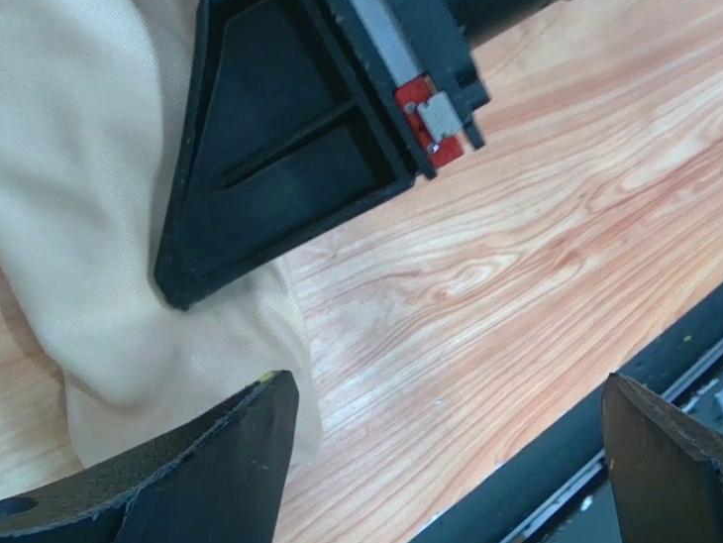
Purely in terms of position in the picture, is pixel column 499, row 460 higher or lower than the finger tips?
Lower.
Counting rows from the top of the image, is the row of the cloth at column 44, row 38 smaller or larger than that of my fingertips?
Smaller.
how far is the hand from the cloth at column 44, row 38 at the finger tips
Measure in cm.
14.1 cm.
